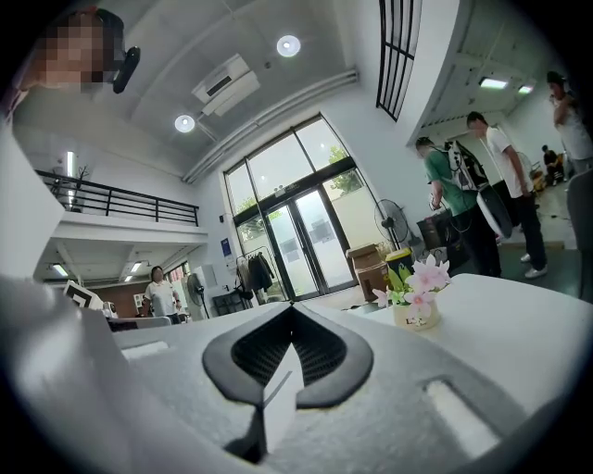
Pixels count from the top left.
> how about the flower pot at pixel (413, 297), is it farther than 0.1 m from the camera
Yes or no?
Yes.
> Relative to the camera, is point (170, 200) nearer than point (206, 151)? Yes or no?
Yes.
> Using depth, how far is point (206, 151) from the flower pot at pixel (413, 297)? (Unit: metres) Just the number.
5.80
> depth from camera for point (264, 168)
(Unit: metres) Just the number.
3.68
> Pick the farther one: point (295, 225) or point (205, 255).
point (205, 255)
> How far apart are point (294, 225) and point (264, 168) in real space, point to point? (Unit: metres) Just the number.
1.86
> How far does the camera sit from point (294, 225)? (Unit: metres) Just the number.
3.27
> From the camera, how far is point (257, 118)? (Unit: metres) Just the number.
3.02
